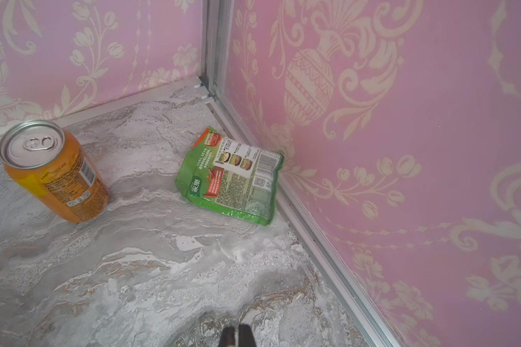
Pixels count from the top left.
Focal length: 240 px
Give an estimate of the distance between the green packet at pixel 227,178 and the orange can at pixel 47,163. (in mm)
Approximately 206 mm.
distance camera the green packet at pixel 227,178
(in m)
Its depth is about 0.347 m.
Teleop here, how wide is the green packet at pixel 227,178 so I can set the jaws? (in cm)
Just about 14.3 cm.
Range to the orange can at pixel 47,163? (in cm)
21.5 cm or so.
